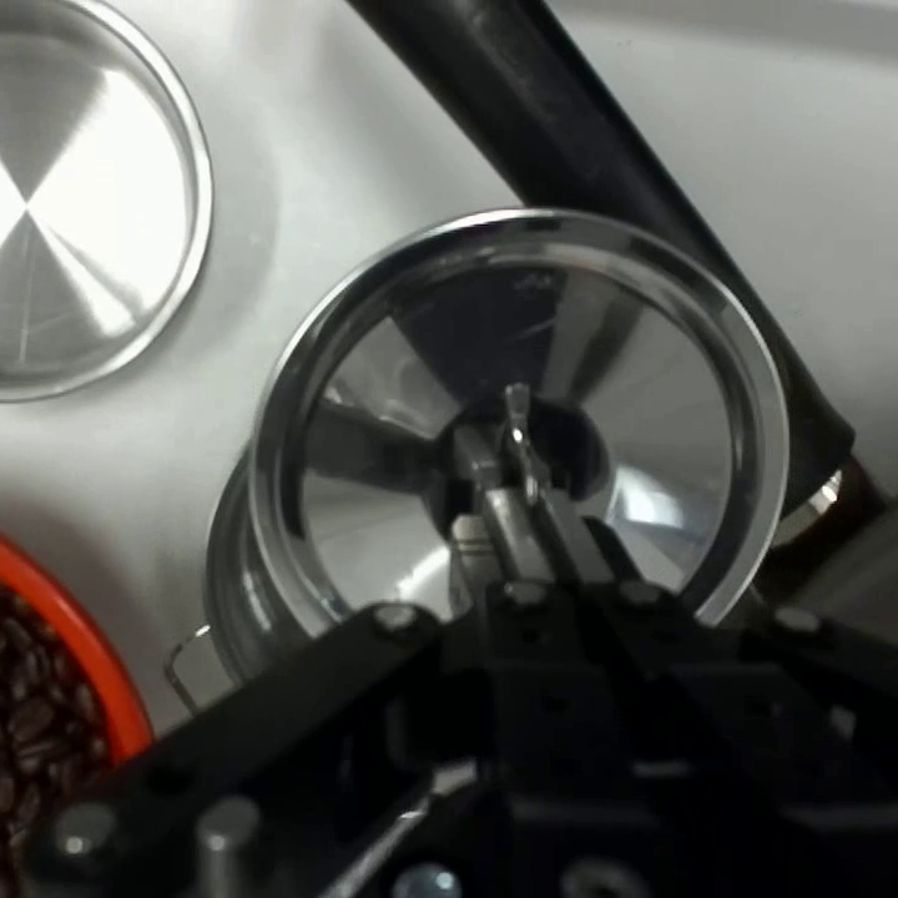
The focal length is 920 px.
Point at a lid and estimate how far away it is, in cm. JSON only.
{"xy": [534, 297], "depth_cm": 17.5}
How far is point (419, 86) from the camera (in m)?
0.243
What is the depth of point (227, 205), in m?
0.244
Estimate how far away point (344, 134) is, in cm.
24.3
